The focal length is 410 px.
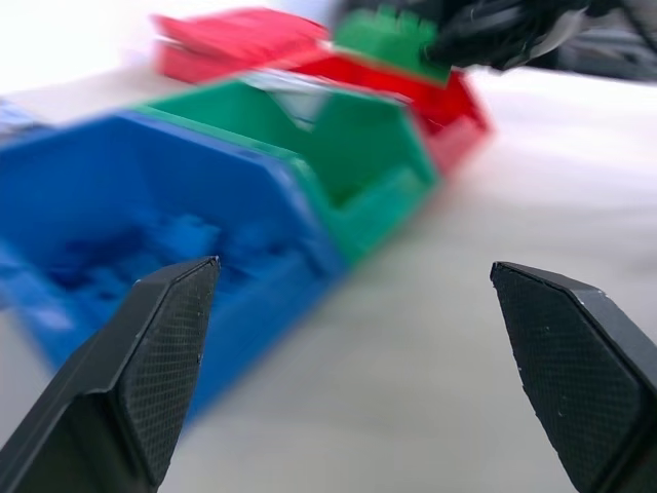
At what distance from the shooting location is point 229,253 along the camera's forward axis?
9.10 inches

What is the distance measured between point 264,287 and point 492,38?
0.182m

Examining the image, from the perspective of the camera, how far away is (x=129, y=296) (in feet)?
0.238

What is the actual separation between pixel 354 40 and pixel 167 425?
0.785ft

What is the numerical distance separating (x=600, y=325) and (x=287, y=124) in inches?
11.44

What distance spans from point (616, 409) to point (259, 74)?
31.7 cm

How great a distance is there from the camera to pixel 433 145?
293 mm

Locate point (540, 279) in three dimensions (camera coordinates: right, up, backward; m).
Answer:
(0.044, -0.007, -0.084)

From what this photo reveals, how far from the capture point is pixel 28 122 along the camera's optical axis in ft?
1.612

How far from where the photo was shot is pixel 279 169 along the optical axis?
188 mm

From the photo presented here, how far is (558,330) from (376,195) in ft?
0.555

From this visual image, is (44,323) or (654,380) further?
(44,323)

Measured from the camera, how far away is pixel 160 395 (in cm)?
6.7

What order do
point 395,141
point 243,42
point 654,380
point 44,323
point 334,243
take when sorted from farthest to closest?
point 243,42 → point 395,141 → point 334,243 → point 44,323 → point 654,380

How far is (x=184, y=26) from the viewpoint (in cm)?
57.1

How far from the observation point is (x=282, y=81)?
1.023ft

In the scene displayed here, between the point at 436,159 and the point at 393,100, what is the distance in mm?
53

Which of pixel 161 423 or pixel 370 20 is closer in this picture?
pixel 161 423

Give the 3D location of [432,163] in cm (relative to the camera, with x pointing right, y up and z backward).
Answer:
(7.4, 6.0, -28.7)

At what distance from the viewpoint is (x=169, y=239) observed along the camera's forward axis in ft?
0.798

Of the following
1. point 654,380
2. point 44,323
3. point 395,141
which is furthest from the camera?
point 395,141

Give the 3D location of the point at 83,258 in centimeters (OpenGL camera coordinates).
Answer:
(-14.7, -0.6, -24.0)
